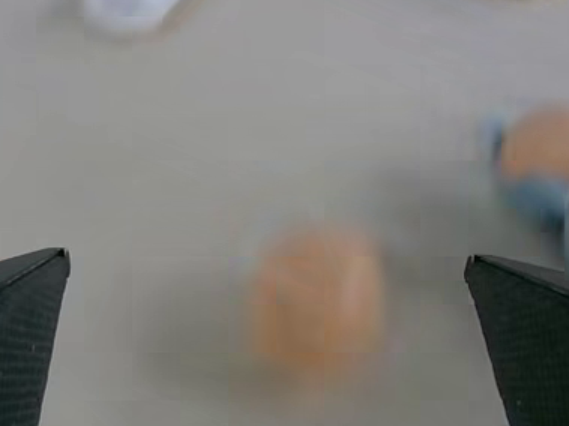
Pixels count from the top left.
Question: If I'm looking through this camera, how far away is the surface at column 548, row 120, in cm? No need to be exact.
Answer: That's 23cm.

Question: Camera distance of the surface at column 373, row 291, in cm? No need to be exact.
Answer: Its depth is about 16cm.

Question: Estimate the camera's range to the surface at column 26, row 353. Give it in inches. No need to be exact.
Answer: The camera is 3in from the surface at column 26, row 353.

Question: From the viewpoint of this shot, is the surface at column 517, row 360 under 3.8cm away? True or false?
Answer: false

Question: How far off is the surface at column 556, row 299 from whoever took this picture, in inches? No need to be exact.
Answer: That's 3in.

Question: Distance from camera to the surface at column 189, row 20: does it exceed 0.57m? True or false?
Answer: false

